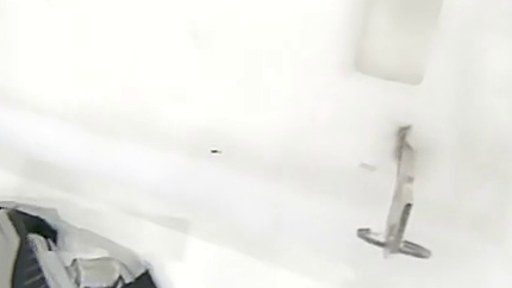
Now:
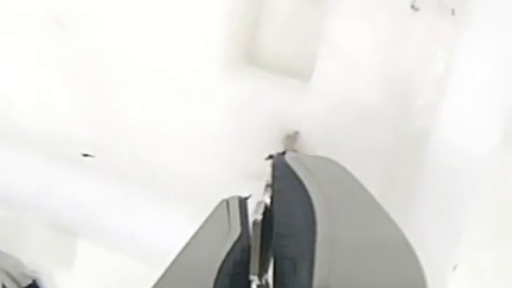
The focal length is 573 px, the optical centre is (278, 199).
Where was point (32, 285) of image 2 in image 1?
[145, 274]
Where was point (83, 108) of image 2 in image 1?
[212, 111]
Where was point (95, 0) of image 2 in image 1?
[226, 16]
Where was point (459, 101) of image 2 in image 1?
out of view
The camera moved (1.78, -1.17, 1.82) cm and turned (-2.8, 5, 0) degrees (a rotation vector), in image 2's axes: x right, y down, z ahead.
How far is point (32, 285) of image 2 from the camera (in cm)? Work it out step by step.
Match in image 1: (145, 274)
Lens distortion: small
Corrected for the turn = (145, 274) rotated by (2.8, -5, 0) degrees = (92, 247)
Shift in x = 92 - 32 = 60 px
Pixels from centre = 92 - 278 = -186 px
Depth = (focal length · move right - pixels from centre · move ahead) / shift = (573 · 1.78 - (-186) · 1.82) / 60 = (1019.94 - (-338.52)) / 60 = 1358.46 / 60 = 22.6 cm
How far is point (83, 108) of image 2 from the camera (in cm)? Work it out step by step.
Match in image 1: (212, 111)
Lens distortion: small
Corrected for the turn = (212, 111) rotated by (2.8, -5, 0) degrees = (160, 81)
Shift in x = 160 - 83 = 77 px
Pixels from centre = 160 - 278 = -118 px
Depth = (focal length · move right - pixels from centre · move ahead) / shift = (573 · 1.78 - (-118) · 1.82) / 77 = (1019.94 - (-214.76)) / 77 = 1234.7 / 77 = 16.0 cm
